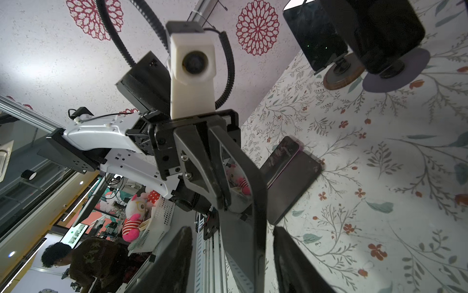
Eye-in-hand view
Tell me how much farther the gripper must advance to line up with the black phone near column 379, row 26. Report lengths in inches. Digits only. 8.1
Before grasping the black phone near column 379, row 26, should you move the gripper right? yes
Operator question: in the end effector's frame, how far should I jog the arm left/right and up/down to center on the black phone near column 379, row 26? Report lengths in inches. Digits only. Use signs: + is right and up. [8.2, 4.7]
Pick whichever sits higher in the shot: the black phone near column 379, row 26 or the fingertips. the black phone near column 379, row 26
